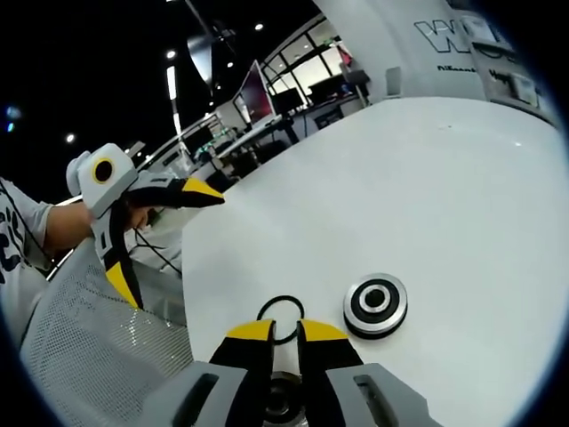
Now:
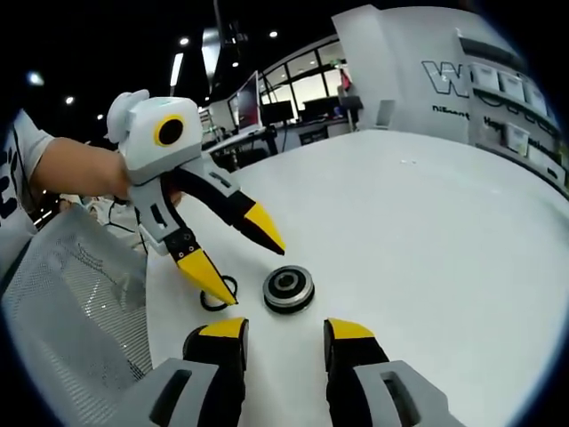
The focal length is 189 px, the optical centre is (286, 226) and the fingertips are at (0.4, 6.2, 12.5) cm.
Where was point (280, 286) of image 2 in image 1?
[368, 306]
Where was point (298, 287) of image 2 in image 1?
[390, 304]
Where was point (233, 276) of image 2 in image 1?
[295, 296]
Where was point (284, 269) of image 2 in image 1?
[369, 282]
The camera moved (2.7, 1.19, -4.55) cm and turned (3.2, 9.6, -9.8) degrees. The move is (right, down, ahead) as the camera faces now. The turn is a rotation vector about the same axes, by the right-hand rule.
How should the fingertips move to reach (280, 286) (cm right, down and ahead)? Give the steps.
Match in image 1: (368, 306)
Lens distortion: too large to triangulate
Depth ≈ 14.6 cm
Right of the camera ≈ -0.5 cm
Down from the camera ≈ 4.8 cm
Offset = (right, down, depth) − fingertips = (-0.5, 4.8, 14.6) − (0.4, 6.2, 12.5) = (-0.9, -1.4, 2.1) cm
Is that point where the fingertips would close? no
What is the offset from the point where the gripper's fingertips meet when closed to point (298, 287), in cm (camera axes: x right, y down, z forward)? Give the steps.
Match in image 1: (390, 304)
Lens distortion: too large to triangulate
Depth ≈ 14.3 cm
Right of the camera ≈ 0.9 cm
Down from the camera ≈ 4.8 cm
Offset = (right, down, depth) − fingertips = (0.9, 4.8, 14.3) − (0.4, 6.2, 12.5) = (0.5, -1.4, 1.8) cm
Is that point where the fingertips would close? no
